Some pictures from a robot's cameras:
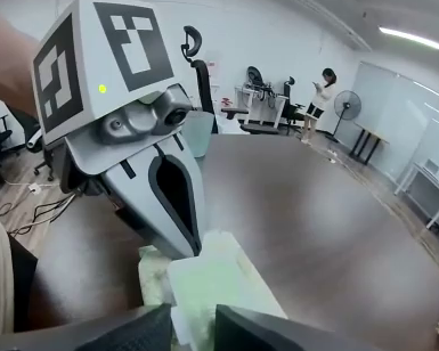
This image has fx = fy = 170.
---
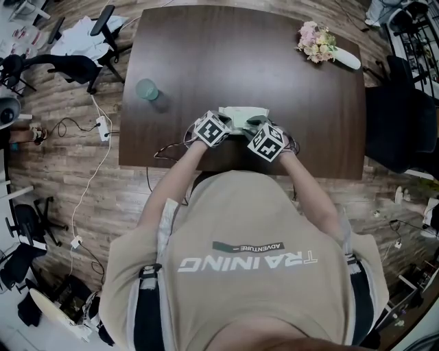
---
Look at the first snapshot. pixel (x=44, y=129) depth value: 7.7 centimeters.
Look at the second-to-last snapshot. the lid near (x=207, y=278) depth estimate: 11.9 centimeters.
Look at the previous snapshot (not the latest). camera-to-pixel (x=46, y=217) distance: 19.7 centimeters.
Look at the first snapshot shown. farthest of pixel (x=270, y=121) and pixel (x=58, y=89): Pixel (x=270, y=121).
